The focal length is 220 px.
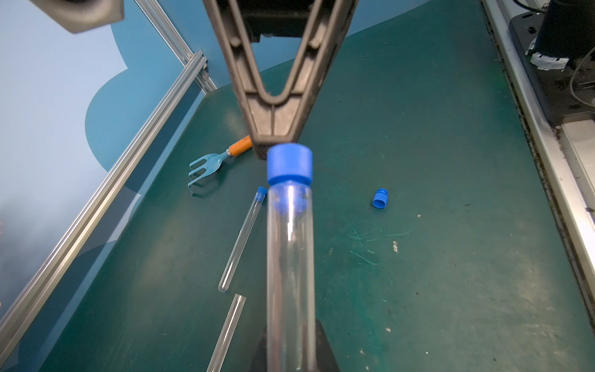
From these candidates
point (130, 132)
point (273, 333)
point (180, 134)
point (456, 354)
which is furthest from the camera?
point (180, 134)

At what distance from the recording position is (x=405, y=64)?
0.397 meters

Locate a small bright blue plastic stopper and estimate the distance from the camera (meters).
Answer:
(289,164), 0.071 meters

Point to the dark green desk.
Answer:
(421,295)

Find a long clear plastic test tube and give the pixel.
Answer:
(289, 261)

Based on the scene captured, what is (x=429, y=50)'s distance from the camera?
39.2 centimetres

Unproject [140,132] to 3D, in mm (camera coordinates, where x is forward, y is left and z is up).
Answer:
(498, 360, 112)

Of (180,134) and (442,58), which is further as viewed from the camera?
(180,134)

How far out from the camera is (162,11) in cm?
57.3

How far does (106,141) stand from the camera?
18.52 inches

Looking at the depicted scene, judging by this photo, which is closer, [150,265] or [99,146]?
[150,265]

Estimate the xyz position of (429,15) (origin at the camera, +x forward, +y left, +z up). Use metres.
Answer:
(0.449, -0.249, 0.299)

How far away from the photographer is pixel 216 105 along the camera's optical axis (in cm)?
62.0

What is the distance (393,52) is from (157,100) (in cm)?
55.7

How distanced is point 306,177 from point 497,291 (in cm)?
21.7

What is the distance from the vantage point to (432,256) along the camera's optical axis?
0.712 feet

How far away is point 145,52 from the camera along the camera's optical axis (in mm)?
553

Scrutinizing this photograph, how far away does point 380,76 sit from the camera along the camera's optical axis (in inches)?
15.98

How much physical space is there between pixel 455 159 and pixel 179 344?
401 millimetres

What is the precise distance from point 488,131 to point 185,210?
47.6 centimetres
